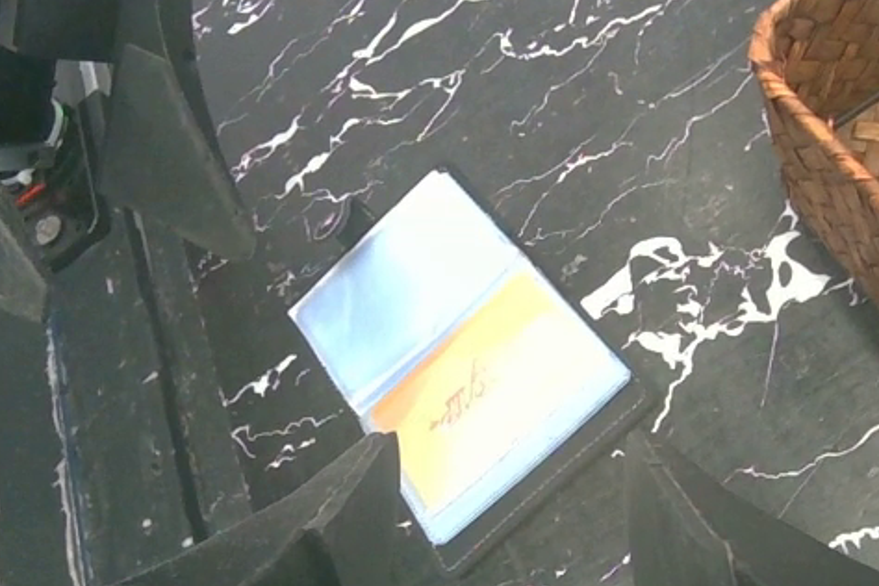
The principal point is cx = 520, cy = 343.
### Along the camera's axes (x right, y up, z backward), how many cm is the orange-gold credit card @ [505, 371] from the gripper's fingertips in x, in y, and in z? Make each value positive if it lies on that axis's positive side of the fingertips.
(-0.4, 0.8, -16.0)

